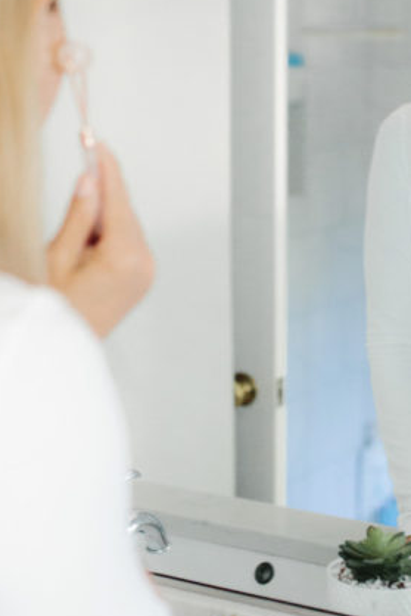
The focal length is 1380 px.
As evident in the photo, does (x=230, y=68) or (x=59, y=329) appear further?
(x=230, y=68)

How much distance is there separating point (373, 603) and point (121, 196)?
1.62 feet

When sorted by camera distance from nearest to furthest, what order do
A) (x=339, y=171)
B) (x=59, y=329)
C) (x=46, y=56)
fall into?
(x=59, y=329) < (x=46, y=56) < (x=339, y=171)

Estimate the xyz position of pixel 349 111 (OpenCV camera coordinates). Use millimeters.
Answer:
(141, -191, 1332)

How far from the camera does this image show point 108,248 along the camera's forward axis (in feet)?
3.76

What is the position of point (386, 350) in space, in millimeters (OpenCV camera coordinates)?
(178, 41, 1367)

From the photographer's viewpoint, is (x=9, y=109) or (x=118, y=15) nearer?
(x=9, y=109)

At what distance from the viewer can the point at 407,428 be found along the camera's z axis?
136 cm

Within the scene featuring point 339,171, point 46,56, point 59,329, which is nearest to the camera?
point 59,329

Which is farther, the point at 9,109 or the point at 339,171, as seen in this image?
the point at 339,171

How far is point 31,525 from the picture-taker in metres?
0.78

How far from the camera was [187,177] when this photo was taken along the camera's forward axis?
150 cm

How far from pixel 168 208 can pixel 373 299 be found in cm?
27

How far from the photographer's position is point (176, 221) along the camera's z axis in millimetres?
1511

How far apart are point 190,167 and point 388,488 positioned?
0.40 metres

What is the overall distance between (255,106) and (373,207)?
0.18 metres

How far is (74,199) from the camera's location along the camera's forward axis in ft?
3.82

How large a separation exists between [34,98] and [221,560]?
0.75 metres

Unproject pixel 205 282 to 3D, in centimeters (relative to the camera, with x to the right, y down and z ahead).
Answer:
(0, -3, 151)

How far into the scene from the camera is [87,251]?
3.82 ft

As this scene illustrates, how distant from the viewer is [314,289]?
4.63 feet

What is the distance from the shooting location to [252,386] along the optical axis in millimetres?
1476

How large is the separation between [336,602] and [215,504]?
0.61 ft
